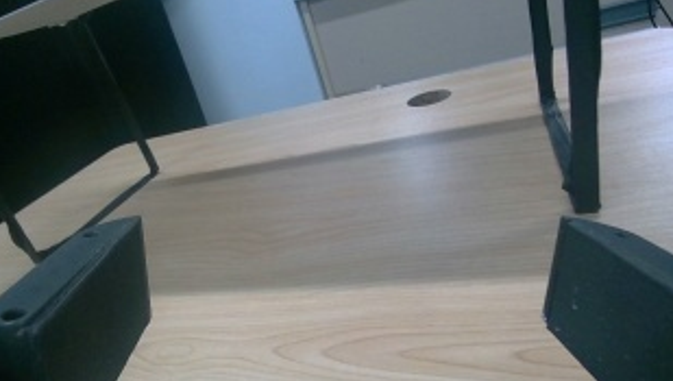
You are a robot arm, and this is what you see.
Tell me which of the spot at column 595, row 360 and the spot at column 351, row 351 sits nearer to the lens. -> The spot at column 595, row 360.
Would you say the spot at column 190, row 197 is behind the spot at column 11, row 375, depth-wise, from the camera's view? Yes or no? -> Yes.
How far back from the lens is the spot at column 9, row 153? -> 100.1 cm.
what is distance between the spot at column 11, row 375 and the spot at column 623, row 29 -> 181.7 cm.
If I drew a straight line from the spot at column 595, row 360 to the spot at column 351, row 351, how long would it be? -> 11.8 cm.
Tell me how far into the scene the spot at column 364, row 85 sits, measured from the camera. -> 187.7 cm.
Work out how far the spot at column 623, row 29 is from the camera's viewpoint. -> 153.2 cm.
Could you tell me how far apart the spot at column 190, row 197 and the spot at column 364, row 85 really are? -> 153.6 cm.
